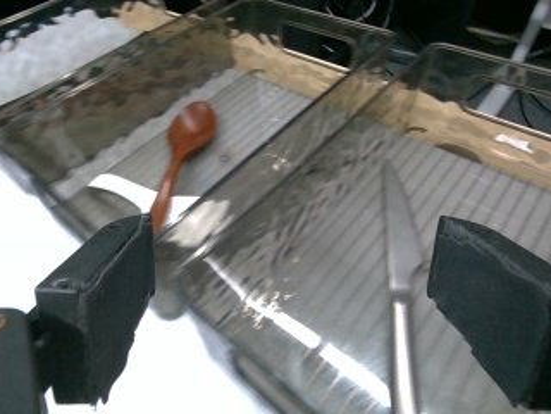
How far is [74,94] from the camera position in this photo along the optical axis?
0.264m

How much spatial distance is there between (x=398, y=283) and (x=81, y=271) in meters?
0.207

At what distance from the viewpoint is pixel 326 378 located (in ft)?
0.663

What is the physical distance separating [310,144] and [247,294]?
10.9 centimetres

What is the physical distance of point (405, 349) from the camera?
0.206 metres

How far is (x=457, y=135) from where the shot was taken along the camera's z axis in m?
0.311

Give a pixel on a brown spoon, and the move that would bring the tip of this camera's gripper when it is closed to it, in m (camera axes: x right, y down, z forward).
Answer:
(181, 150), offset (-0.079, -0.052, 0.187)

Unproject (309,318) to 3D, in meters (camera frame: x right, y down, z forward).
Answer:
(0.020, 0.066, 0.224)

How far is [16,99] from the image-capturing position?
0.379 m

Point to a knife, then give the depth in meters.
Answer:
(403, 250), 0.251 meters

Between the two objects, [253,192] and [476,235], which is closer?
[476,235]

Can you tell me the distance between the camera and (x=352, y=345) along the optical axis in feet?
0.699

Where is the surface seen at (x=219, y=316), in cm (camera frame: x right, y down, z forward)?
(-3.3, 6.4, 21.7)

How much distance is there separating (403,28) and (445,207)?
1.561 meters

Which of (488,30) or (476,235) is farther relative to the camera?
(488,30)

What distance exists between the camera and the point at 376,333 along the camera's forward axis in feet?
0.711

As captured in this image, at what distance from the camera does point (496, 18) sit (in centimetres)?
171.5

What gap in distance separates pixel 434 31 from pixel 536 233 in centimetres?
140.5

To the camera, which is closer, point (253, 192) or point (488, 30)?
point (253, 192)
